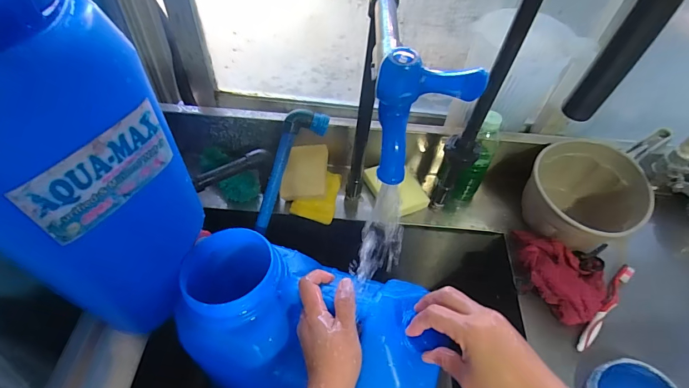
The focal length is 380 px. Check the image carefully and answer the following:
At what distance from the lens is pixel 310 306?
0.392 m

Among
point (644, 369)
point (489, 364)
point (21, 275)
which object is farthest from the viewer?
point (21, 275)

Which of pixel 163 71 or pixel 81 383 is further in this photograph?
pixel 163 71

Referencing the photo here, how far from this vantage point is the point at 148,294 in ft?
1.566

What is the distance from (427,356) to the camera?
0.373 meters

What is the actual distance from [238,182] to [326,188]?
5.87 inches

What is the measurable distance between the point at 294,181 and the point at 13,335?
0.524 meters

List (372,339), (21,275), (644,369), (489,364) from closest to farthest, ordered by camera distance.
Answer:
(489,364) → (372,339) → (644,369) → (21,275)

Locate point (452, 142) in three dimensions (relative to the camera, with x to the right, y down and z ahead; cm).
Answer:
(15.8, -7.6, 54.9)

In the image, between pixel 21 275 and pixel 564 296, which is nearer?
pixel 564 296

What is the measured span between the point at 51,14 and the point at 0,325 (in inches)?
24.15

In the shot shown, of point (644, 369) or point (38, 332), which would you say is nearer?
point (644, 369)

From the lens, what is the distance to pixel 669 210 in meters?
0.766

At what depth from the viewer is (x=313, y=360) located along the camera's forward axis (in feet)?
1.201

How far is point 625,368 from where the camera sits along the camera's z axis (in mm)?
509

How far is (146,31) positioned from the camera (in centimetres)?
62.8

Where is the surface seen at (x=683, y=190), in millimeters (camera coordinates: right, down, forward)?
(489, -5, 543)

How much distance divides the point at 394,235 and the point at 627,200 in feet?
1.660

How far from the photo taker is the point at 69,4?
25.5cm

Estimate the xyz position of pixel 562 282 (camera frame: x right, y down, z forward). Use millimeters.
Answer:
(314, 127, 543)

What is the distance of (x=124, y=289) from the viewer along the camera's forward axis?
467 millimetres

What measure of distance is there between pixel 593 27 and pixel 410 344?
542mm

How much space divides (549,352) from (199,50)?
75.9 centimetres
